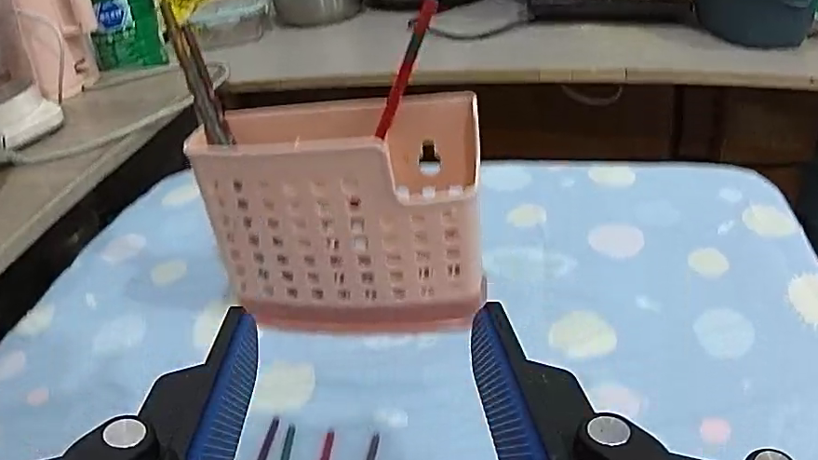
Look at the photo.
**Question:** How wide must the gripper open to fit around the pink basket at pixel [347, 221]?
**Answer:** 178 mm

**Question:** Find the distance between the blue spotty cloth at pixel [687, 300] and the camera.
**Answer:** 361 mm

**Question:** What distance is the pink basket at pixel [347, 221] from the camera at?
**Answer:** 355 mm

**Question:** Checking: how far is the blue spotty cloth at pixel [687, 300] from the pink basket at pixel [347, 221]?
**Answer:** 249 mm

